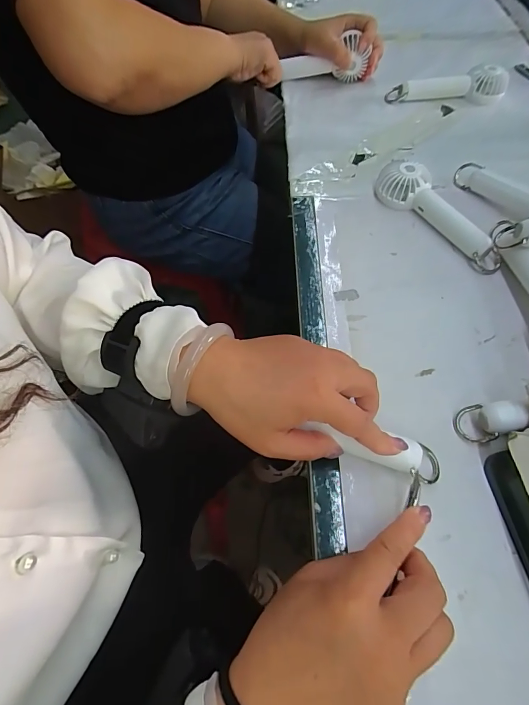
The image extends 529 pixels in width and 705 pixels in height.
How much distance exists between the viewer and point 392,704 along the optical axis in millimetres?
189

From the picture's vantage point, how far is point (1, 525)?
0.622 feet

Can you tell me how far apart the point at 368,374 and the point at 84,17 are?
0.375 m

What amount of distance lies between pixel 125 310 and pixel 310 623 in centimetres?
22.9

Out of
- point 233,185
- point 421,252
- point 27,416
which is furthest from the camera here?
point 233,185

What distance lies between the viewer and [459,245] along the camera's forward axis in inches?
15.45

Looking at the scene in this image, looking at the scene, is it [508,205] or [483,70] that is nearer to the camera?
[508,205]

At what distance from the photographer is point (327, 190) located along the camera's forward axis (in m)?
0.448

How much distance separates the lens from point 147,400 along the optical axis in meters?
0.284

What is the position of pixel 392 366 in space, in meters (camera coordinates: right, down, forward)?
(0.112, 0.012, 0.332)

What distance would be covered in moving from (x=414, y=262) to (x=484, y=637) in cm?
31.4

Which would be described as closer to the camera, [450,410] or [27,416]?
[27,416]

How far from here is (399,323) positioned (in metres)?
0.356

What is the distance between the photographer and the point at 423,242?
405 millimetres

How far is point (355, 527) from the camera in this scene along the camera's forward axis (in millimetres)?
275

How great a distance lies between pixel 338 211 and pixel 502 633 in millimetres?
396

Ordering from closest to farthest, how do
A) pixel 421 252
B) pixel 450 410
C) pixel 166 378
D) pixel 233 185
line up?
pixel 166 378 → pixel 450 410 → pixel 421 252 → pixel 233 185

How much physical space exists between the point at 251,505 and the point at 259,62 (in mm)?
884

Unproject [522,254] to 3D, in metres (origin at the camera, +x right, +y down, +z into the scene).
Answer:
(0.245, -0.093, 0.360)

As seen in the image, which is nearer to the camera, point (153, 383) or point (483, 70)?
point (153, 383)

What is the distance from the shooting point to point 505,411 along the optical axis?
0.289 m

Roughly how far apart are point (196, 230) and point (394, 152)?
1.099 feet

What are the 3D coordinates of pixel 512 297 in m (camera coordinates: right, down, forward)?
(0.243, -0.054, 0.371)
